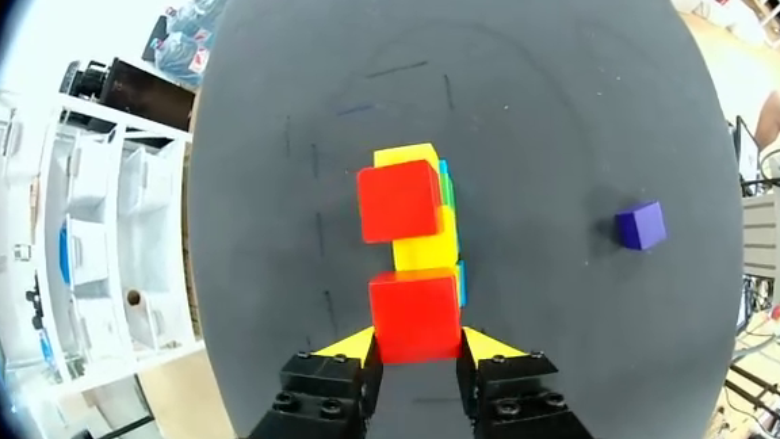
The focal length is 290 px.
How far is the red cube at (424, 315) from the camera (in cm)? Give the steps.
Real size ~ 3.2 cm
Endpoints: (372, 320), (459, 313)
Size in pixels = sqrt((459 - 372)**2 + (320 - 313)**2) = 87 px
Depth = focal length * real size / size in pixels = 290 * 3.2 / 87 = 10.7 cm
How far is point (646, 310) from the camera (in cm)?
18.7
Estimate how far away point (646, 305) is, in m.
0.187
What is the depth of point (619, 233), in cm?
19.6
